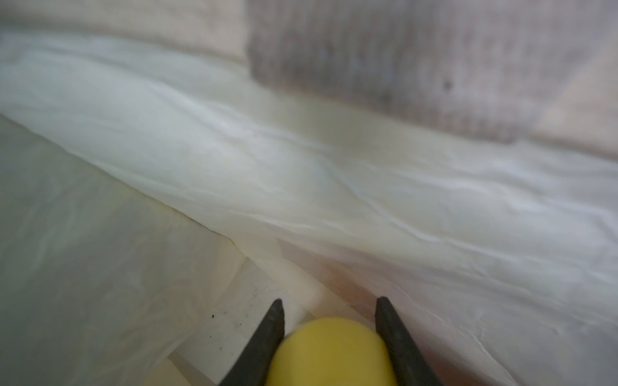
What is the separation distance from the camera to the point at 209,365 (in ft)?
0.64

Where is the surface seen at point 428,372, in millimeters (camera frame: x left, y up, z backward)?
(-28, -44, -56)

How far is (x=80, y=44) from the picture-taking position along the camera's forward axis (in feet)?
0.15

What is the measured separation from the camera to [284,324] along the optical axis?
7.8 cm

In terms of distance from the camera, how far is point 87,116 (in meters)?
0.05

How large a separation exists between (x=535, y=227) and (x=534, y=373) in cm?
11.5

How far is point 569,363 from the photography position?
0.09 meters

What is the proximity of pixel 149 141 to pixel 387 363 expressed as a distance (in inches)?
3.50

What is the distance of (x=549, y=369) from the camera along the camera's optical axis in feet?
0.33

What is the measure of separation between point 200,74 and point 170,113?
0.49 inches

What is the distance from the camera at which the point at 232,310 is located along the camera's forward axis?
0.726 feet

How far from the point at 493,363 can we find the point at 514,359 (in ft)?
0.05

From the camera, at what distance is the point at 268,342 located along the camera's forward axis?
0.220 ft

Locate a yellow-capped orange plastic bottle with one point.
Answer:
(328,350)

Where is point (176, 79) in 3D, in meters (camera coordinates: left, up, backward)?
(0.032, 0.022, -0.047)
